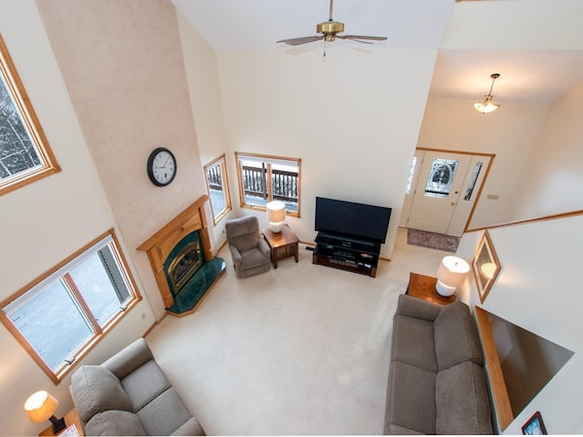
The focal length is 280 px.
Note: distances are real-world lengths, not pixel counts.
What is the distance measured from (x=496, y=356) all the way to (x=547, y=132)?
4031mm

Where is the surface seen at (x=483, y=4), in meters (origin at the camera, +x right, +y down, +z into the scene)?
(2.24, -2.51, 3.37)

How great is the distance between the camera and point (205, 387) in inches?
143

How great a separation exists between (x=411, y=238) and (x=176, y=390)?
221 inches

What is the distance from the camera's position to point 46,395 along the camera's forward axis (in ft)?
8.44

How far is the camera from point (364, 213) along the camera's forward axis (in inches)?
209

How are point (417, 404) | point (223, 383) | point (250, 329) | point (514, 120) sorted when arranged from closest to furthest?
1. point (417, 404)
2. point (223, 383)
3. point (250, 329)
4. point (514, 120)

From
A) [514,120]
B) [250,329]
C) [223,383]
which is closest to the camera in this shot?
[223,383]

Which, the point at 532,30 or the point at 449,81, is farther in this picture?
the point at 449,81

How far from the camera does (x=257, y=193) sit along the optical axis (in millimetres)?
6647

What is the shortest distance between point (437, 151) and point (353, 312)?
150 inches

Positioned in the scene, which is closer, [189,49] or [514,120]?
[189,49]

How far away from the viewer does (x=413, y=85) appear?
14.0 ft

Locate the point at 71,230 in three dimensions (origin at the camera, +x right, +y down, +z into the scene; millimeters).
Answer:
(-2402, 128, 2879)

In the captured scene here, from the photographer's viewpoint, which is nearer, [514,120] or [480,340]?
[480,340]

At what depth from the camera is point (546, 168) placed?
4.57 m

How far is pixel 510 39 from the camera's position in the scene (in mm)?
3493

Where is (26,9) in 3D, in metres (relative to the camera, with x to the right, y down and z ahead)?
(-2.29, -1.80, 2.26)

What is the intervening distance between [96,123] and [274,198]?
3944 millimetres

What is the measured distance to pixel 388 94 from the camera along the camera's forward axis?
445 centimetres

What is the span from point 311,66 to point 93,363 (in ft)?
17.5

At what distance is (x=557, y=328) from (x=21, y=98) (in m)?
4.69

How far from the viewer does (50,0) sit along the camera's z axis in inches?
95.3
